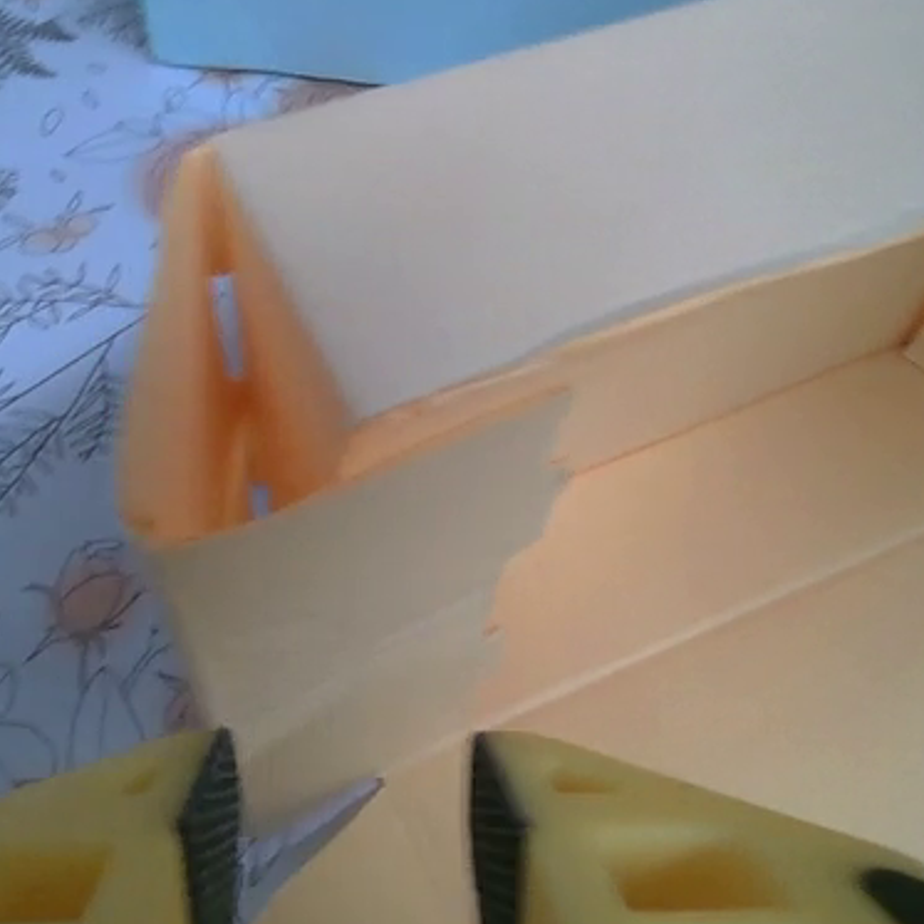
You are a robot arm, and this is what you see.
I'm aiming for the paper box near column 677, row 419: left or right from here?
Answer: right
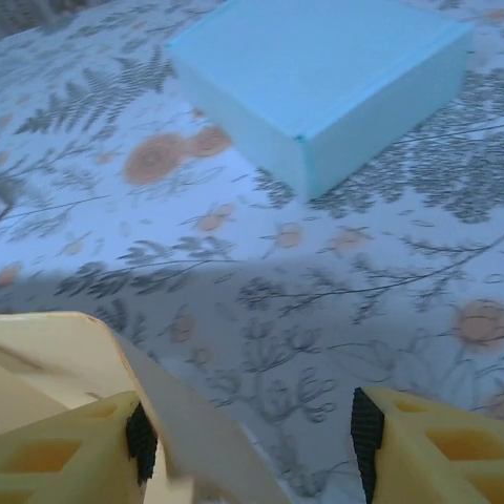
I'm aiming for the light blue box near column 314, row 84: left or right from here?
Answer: right
